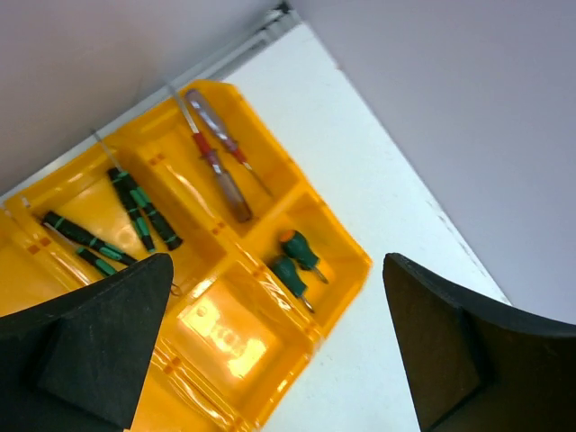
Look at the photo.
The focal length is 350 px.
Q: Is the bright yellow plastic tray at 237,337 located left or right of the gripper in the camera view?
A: left
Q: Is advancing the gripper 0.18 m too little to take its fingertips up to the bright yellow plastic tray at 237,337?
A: no
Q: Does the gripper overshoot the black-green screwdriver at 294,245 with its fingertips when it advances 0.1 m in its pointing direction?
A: no
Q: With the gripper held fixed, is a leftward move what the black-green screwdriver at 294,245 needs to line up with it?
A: yes
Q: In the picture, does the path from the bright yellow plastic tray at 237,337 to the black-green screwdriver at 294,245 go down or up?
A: up
